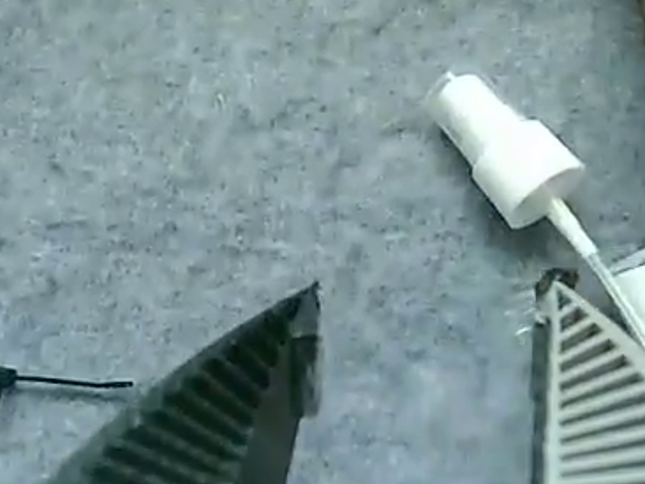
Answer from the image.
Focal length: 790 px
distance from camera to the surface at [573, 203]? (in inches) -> 8.1
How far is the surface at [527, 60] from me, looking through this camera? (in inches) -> 8.5
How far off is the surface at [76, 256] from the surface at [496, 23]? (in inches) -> 5.2
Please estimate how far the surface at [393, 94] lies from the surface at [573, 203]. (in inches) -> 2.2
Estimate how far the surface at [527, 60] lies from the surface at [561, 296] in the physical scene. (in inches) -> 4.2
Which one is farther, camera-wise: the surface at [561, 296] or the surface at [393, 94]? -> surface at [393, 94]
